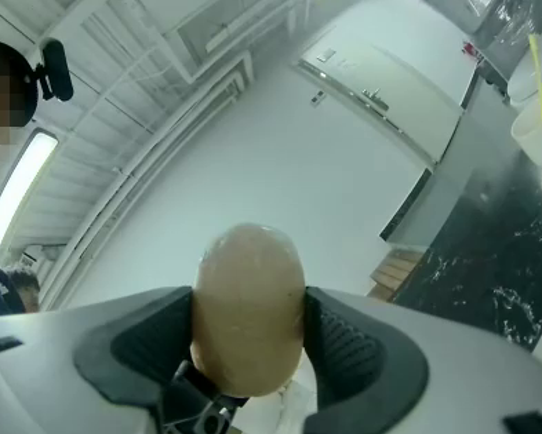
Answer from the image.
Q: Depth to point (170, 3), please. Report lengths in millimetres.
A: 888 millimetres
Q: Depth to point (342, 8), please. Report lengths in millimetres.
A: 2110 millimetres
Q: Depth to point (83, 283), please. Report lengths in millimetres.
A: 2132 millimetres
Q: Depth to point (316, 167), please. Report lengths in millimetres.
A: 2038 millimetres
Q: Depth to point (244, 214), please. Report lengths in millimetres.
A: 2059 millimetres
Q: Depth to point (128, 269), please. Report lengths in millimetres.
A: 2103 millimetres
